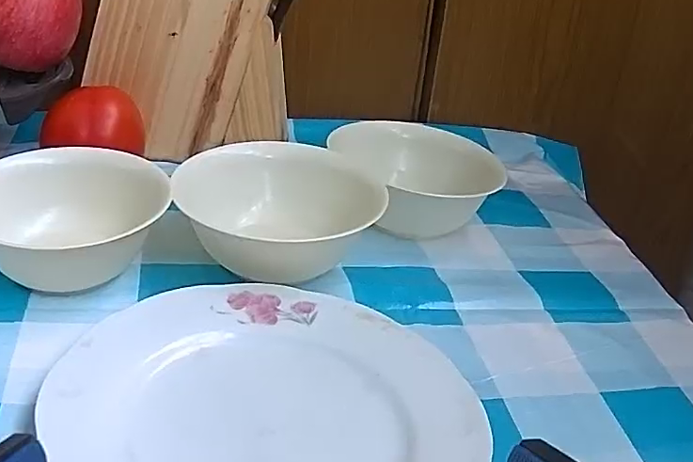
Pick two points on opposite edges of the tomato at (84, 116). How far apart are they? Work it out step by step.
Actual size ≈ 6.2 cm
Endpoints: (47, 113), (143, 121)
Size in pixels = √((143 - 47)² + (121 - 113)²) = 96 px
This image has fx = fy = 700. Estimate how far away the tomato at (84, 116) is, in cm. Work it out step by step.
Depth = focal length · actual size / size in pixels = 700 · 6.2 / 96 = 45.2 cm
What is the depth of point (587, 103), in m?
0.585
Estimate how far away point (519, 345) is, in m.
0.345
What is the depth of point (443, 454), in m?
0.259
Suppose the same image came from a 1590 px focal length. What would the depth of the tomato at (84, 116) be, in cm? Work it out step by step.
Depth = focal length · actual size / size in pixels = 1590 · 6.2 / 96 = 102.7 cm
